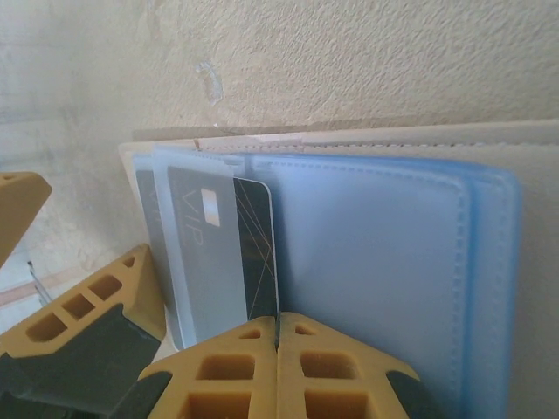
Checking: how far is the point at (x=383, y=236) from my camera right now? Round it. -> Approx. 7 cm
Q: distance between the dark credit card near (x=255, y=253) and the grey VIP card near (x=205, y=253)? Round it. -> Approx. 3 cm
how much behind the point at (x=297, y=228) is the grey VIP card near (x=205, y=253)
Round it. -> Approx. 3 cm
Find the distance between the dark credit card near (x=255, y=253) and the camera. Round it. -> Approx. 9 cm
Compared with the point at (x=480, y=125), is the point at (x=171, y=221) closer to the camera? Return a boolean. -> False
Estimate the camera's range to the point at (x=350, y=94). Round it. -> Approx. 7 cm
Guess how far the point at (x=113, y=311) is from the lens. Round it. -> Approx. 13 cm
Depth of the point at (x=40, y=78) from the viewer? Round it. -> Approx. 23 cm
